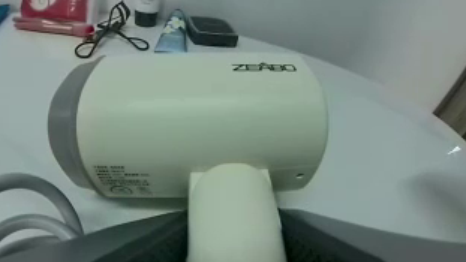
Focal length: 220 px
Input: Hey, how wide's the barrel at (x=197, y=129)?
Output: 5.3 centimetres
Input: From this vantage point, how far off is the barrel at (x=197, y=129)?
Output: 9.1 centimetres
